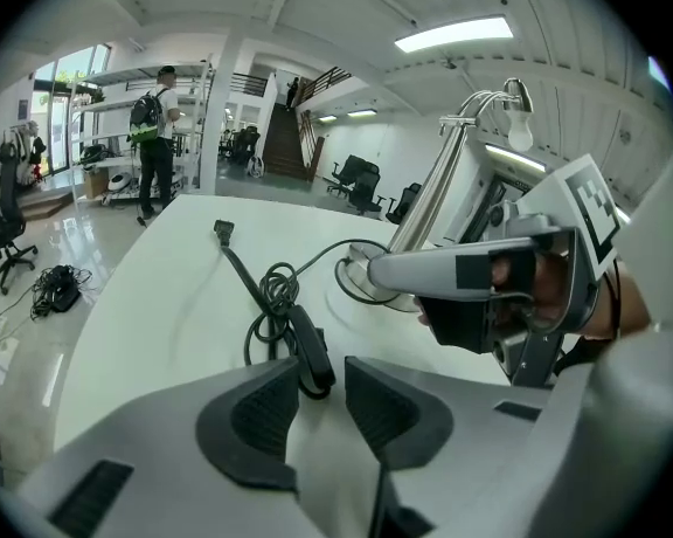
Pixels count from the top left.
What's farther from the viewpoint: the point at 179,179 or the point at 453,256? the point at 179,179
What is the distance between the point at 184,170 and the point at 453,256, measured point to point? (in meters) 3.02 m
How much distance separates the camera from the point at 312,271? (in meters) 0.22 m
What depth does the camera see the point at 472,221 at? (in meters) 4.35 m
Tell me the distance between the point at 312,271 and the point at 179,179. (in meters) 2.81 m
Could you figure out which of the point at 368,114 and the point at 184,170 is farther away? the point at 368,114
